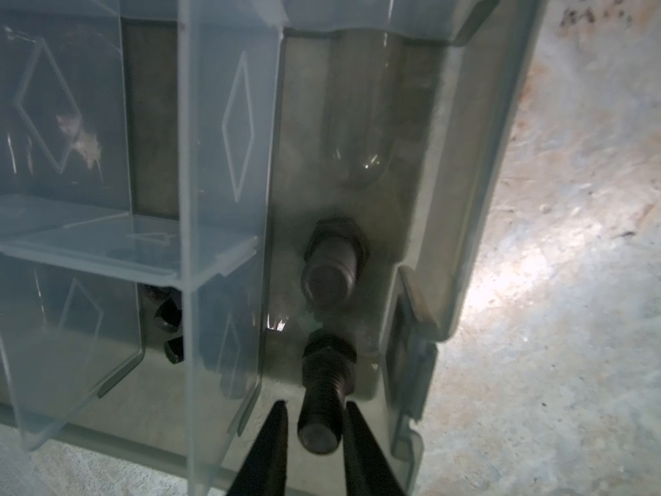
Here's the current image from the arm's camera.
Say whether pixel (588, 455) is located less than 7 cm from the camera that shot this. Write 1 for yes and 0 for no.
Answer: 0
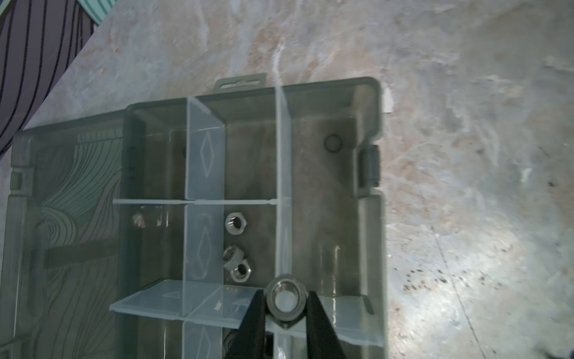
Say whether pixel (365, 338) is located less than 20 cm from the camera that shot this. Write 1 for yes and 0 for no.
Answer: 1
